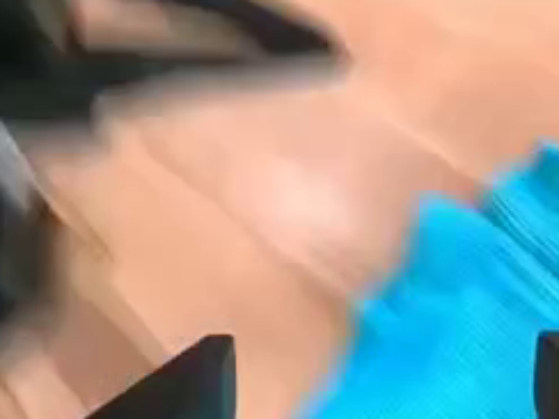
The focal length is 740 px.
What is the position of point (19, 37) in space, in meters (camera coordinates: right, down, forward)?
(-0.064, -0.042, 0.189)

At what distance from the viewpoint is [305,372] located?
0.278 metres

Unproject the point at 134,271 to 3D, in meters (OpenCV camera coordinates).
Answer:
(-0.069, 0.030, 0.361)

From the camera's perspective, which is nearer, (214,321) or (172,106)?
(214,321)

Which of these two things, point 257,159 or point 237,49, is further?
point 257,159

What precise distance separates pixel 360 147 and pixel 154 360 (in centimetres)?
13.6

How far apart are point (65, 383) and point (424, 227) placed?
213 mm

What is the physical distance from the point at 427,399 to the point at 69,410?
201 millimetres

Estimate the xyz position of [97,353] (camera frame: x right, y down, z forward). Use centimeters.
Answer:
(-8.8, 7.1, 36.5)

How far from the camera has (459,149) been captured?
0.846ft

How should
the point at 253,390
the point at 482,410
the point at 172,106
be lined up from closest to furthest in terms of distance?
the point at 482,410 → the point at 253,390 → the point at 172,106

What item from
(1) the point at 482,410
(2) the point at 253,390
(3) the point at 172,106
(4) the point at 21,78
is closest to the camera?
(4) the point at 21,78

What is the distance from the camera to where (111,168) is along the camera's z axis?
395 millimetres

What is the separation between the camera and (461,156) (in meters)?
0.256

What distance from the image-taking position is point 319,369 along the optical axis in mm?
274

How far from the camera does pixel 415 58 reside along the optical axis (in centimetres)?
28.0

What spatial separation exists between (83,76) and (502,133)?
13.6cm

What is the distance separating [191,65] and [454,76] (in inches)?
4.19

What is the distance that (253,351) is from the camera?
0.978 feet

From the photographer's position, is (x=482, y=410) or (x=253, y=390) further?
(x=253, y=390)

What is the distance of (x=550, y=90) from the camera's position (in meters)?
0.240

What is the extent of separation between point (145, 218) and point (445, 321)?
17.4cm

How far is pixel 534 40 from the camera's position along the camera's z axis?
249 mm
